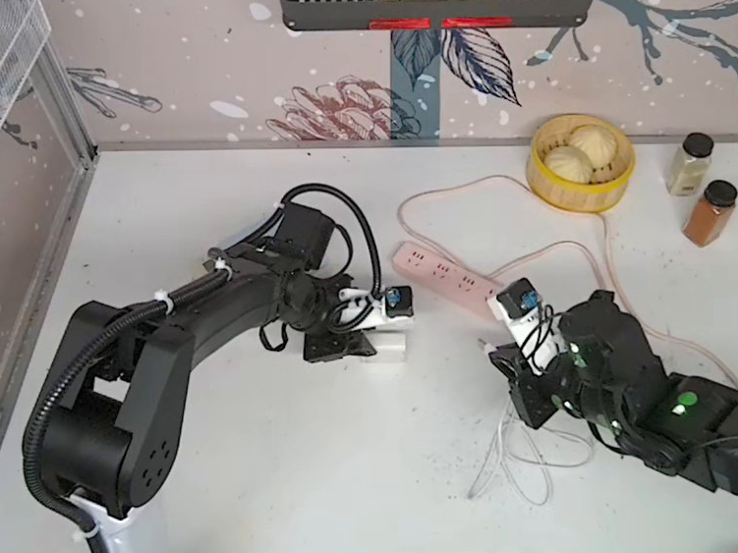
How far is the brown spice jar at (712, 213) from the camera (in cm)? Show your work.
Endpoints: (694, 246), (729, 180)
True span ~ 11.0 cm
Span in the image = sqrt((729 - 694)**2 + (246 - 180)**2) = 75 px
Focal length ~ 710 px
Distance = focal length * true span / span in the image = 710 * 11.0 / 75 = 104.1 cm
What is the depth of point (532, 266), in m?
1.067
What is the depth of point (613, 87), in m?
1.225
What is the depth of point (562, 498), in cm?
86.0
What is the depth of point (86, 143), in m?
1.255
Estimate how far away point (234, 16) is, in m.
1.102
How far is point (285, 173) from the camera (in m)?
1.243
